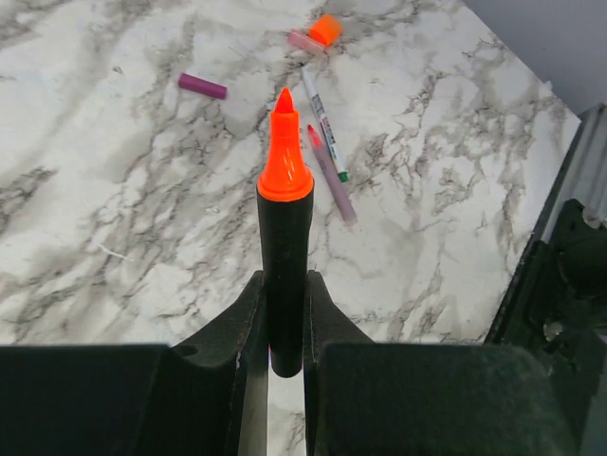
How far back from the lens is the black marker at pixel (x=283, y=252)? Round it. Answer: 4 in
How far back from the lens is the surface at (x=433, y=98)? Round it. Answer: 18 in
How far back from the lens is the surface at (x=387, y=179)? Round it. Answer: 15 in
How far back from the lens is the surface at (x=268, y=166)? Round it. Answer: 4 in
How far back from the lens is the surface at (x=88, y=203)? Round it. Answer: 11 in
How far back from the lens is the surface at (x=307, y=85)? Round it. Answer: 15 in
